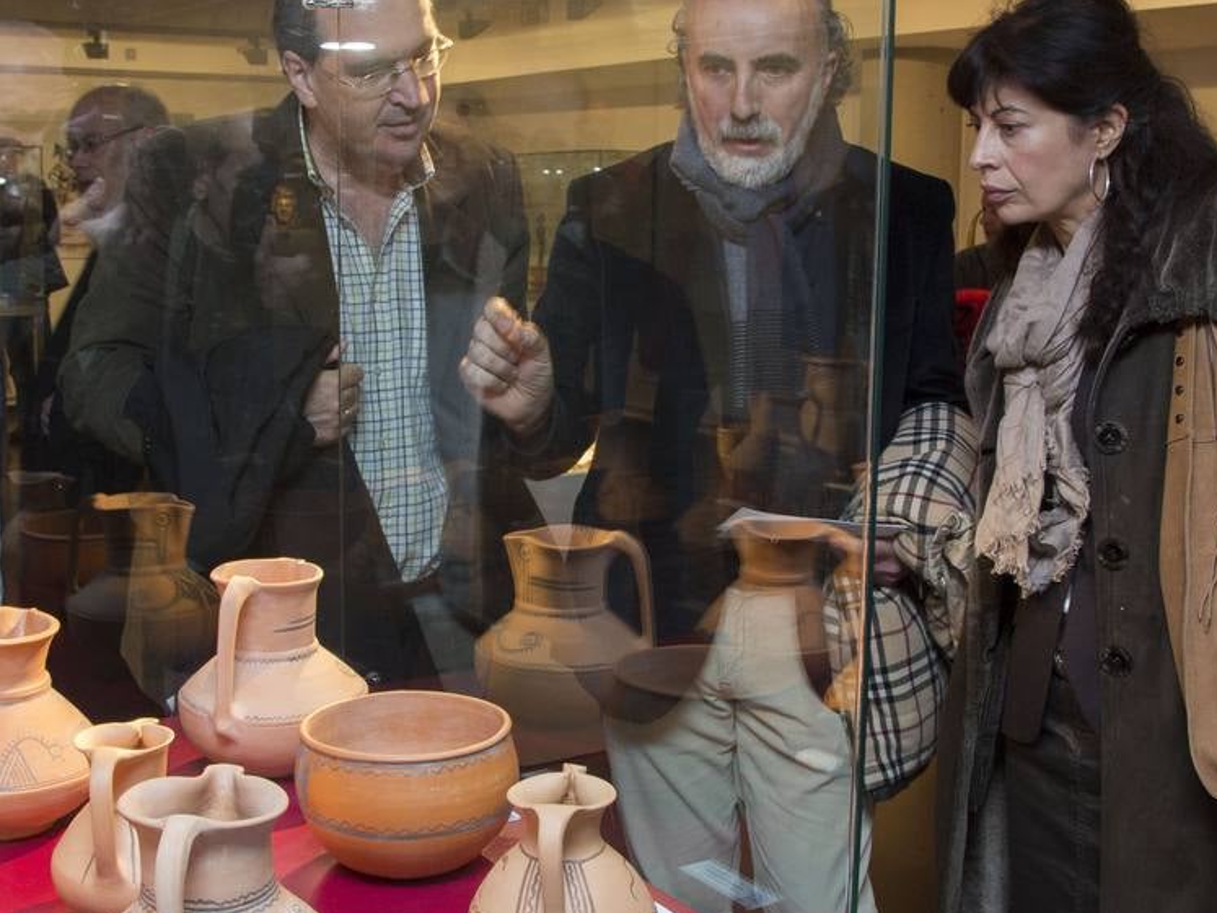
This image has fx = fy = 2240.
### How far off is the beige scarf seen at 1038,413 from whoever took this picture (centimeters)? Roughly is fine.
272cm

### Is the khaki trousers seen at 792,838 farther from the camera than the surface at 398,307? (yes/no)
No

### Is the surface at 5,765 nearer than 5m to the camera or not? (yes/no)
Yes

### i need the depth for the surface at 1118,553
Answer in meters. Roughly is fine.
2.63m

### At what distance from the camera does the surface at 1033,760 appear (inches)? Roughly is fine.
109in

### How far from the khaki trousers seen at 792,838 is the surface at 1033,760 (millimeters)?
498mm

